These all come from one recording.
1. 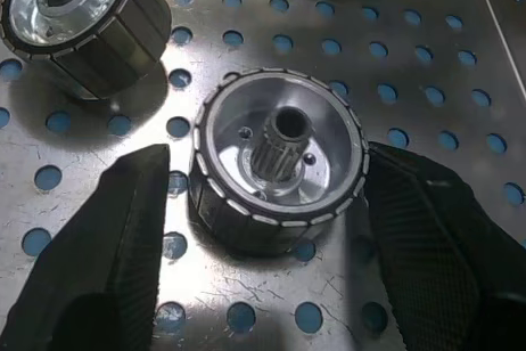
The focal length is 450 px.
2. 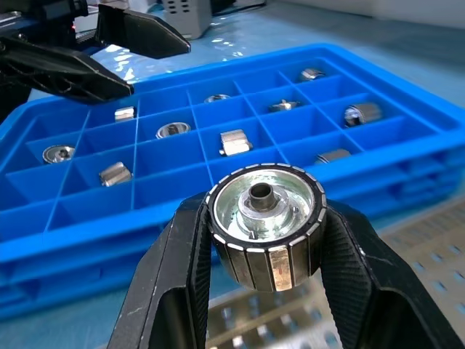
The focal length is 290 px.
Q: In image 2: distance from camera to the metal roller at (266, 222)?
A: It's roughly 78 mm from the lens.
